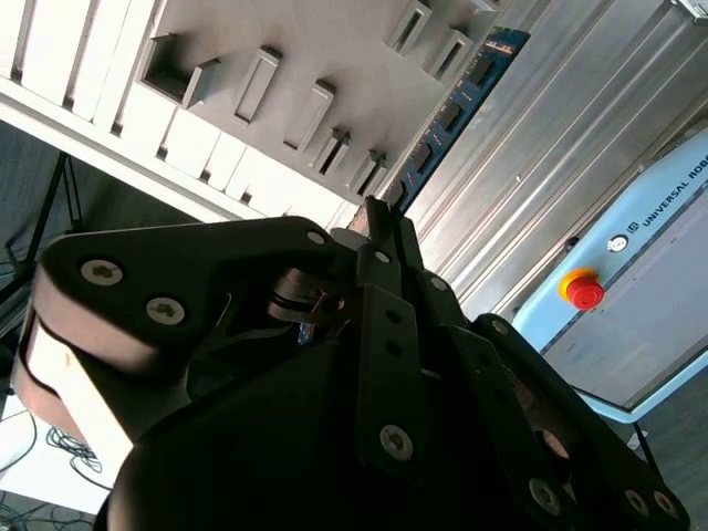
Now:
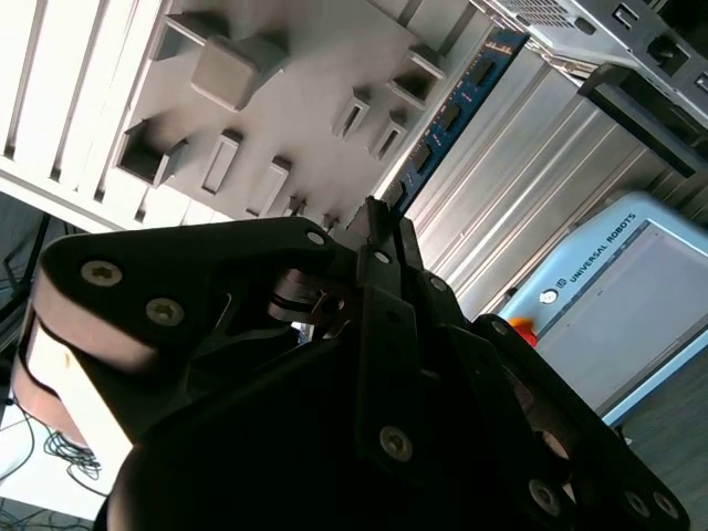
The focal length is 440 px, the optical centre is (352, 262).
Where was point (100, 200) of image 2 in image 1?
[117, 135]
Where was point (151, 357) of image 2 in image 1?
on the gripper
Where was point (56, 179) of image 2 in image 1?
[70, 109]
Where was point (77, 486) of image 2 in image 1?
[81, 478]
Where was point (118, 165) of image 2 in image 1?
[142, 80]
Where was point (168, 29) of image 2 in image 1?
out of view
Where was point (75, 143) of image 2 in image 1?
[92, 64]
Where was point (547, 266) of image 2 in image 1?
[615, 209]
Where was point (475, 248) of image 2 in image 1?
[533, 192]
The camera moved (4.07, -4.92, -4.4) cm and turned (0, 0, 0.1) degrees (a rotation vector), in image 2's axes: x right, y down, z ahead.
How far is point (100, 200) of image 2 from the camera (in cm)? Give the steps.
Match in image 1: (117, 135)
Lens distortion: small
Without the rotation = (117, 135) rotated by (0, 0, -0.1) degrees = (117, 135)
Shift in y = 135 − 200 = -65 px
Pixels from centre = 135 − 262 = -127 px
Depth = (focal length × move down − pixels from centre × move ahead) ÷ shift = (440 × (-4.92) − (-127) × (-4.4)) ÷ (-65) = (-2164.8 − 558.8) ÷ (-65) = -2723.6 ÷ (-65) = 41.9 cm
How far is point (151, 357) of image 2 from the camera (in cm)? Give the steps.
Match in image 1: it moves with the camera, so can't triangulate
Depth ≈ 7.0 cm
